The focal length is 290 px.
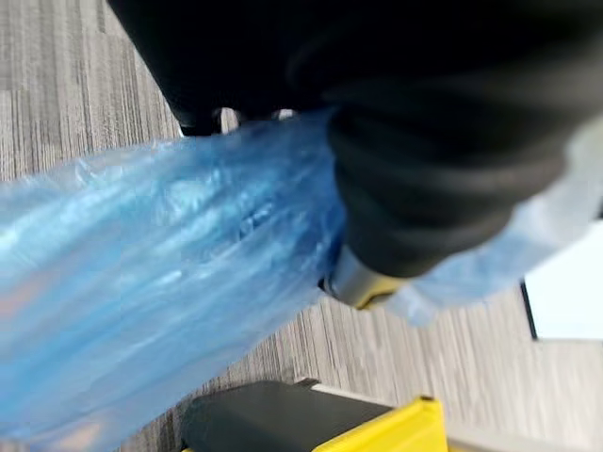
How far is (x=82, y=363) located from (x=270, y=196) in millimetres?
80

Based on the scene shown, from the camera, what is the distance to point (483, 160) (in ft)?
0.169

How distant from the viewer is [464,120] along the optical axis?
4.8cm

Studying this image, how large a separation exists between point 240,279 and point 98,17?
2.429ft

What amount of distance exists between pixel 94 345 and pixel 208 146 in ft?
0.237

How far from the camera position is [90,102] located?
0.534m

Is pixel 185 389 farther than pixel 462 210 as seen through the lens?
Yes

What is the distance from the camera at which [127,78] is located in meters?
0.577

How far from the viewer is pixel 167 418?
0.550m

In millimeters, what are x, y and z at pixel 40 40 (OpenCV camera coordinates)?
(-461, -348, 499)

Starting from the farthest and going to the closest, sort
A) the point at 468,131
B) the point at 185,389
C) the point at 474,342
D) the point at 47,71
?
the point at 474,342 → the point at 47,71 → the point at 185,389 → the point at 468,131

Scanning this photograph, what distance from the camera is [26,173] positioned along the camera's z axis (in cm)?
46.7

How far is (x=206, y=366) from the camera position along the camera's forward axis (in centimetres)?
11.7

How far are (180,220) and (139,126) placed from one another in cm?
60.8

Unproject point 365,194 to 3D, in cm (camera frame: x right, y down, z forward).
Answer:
(1.3, -1.1, 6.9)

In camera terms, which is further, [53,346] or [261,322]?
[261,322]

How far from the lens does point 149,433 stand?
525mm

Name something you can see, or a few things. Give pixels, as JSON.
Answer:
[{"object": "bag", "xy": [142, 282]}]
